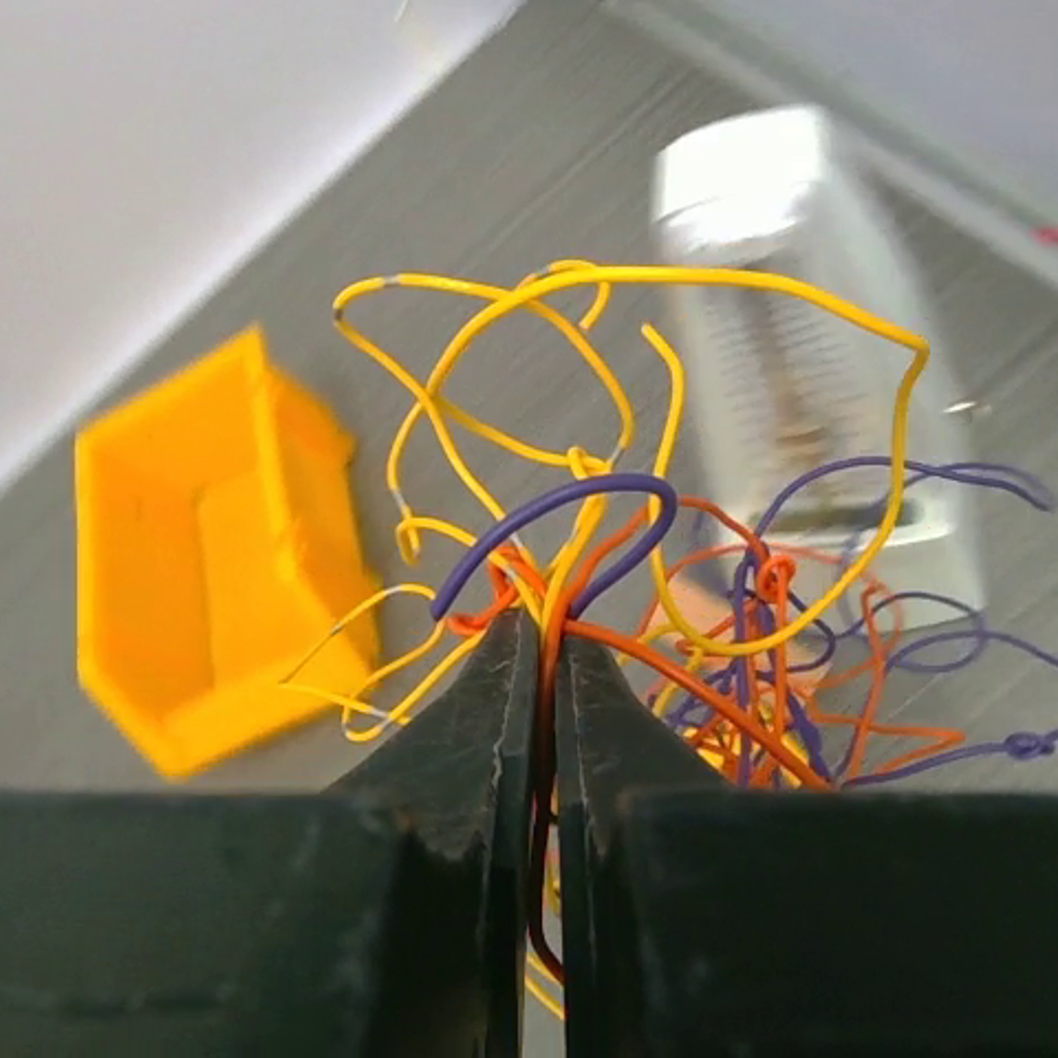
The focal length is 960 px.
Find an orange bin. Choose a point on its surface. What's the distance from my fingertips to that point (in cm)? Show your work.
Where the fingertips would meet: at (545, 640), depth ~ 14.9 cm
Orange bin: at (225, 574), depth ~ 49.9 cm
Forward = object depth - fingertip depth = 49.9 - 14.9 = 35.0 cm
Right of the fingertips ~ -17.5 cm
Down from the fingertips ~ 0.5 cm
Distance = sqrt(forward**2 + right**2 + down**2) = sqrt(35.0**2 + (-17.5)**2 + 0.5**2) = 39.1 cm
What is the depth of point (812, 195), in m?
0.21
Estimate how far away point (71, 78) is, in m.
0.52
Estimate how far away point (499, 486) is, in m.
0.45
